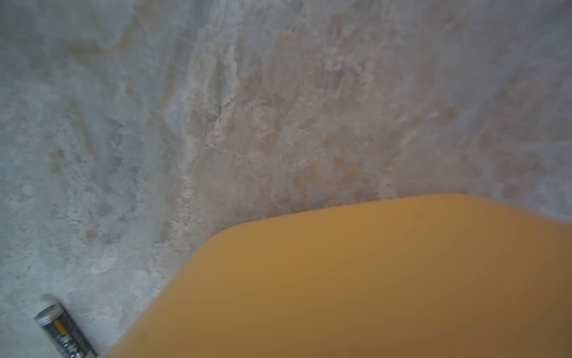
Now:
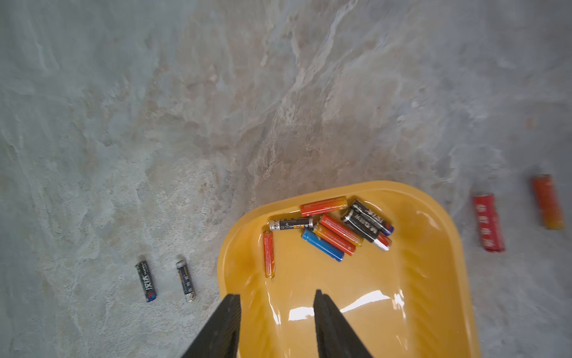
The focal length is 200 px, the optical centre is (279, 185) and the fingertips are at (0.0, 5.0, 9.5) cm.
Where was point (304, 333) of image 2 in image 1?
out of view
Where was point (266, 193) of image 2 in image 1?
[218, 182]
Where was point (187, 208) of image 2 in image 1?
[34, 208]
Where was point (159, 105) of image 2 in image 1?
out of view
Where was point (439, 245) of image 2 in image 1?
out of view
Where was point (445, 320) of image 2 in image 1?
out of view
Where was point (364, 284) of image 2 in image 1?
out of view
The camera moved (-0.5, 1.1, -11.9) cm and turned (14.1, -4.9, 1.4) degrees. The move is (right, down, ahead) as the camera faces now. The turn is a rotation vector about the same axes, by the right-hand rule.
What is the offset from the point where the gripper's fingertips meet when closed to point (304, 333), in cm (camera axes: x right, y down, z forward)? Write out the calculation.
Same point in image 1: out of view, so can't triangulate
Depth by eye ≈ 20.2 cm
Right of the camera ≈ 2.6 cm
Down from the camera ≈ 14.0 cm
From the fingertips = (right, down, depth) − fingertips = (2.6, 14.0, 20.2) − (0.0, 5.0, 9.5) = (2.6, 9.0, 10.7) cm
Is that point where the fingertips would close? no
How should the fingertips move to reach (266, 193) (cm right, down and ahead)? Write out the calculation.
Same point in image 1: (218, 182)
Lens distortion: small
Corrected for the turn = (218, 182) rotated by (-14.1, 4.9, -1.4) degrees = (235, 233)
Parallax in y = 233 − 193 = 40 px
Pixels from centre = 233 − 185 = 48 px
Depth = (focal length × move down − pixels from centre × move ahead) / parallax = (200 × 1.1 − 48 × (-11.9)) / 40 = (220 − (-571.2)) / 40 = 791.2 / 40 = 19.8 cm
Right of the camera = (x − centre x) × depth / focal length = (266 − 279) × 19.8 / 200 = -1.3 cm
Down from the camera = (y − centre y) × depth / focal length = (193 − 185) × 19.8 / 200 = 0.8 cm
From the fingertips = (right, down, depth) − fingertips = (-1.3, 0.8, 19.8) − (0.0, 5.0, 9.5) = (-1.3, -4.2, 10.3) cm
Is that point where the fingertips would close? no
